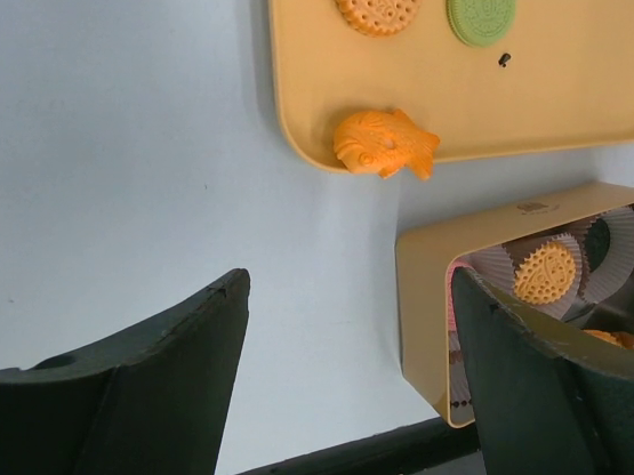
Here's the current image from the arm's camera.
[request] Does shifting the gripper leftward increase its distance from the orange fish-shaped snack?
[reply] yes
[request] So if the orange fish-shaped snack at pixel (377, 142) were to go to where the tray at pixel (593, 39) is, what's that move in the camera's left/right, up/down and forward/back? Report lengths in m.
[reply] 0.15 m right, 0.09 m up, 0.08 m forward
